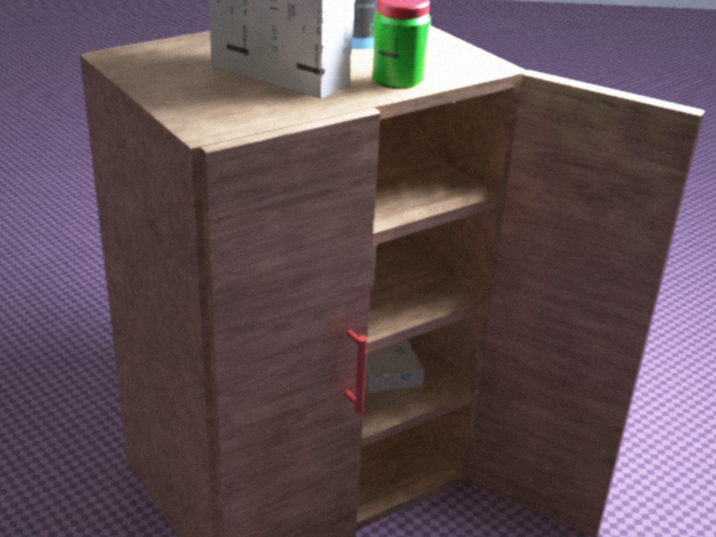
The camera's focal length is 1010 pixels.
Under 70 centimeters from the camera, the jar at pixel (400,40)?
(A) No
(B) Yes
A
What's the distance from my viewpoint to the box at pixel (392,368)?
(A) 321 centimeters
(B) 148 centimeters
B
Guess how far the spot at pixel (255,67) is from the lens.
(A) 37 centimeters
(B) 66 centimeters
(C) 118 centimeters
C
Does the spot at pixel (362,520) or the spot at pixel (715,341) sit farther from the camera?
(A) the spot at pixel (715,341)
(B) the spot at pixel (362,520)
A
